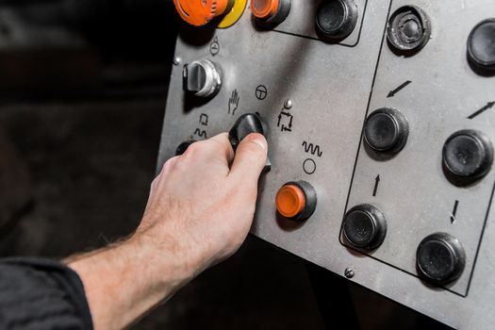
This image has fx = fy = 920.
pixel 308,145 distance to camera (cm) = 61.3
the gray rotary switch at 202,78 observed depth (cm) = 65.8
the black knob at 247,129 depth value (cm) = 63.5
